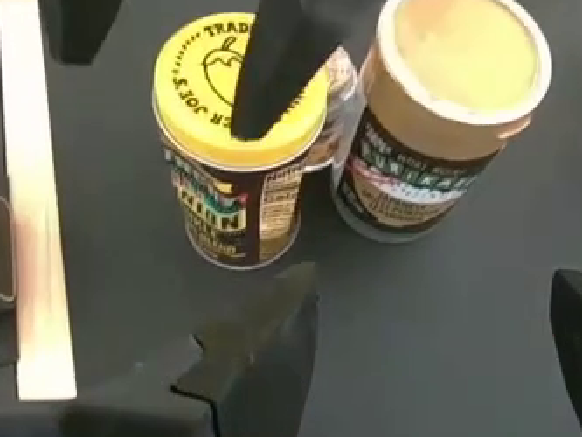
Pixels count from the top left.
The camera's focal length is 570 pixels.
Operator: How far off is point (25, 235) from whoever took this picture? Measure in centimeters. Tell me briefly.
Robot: Approximately 25.4 cm.
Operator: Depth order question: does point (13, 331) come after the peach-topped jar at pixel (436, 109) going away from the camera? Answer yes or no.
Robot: Yes.
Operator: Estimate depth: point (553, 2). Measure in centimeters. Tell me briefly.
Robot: Around 33.0 cm.
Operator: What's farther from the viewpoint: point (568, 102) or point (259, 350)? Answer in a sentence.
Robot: Point (568, 102) sits farther back.
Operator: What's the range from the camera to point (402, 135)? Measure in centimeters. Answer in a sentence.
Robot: It's about 18.1 cm away.
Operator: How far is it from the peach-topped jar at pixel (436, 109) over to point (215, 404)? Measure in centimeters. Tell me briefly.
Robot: Roughly 12.5 cm in a straight line.
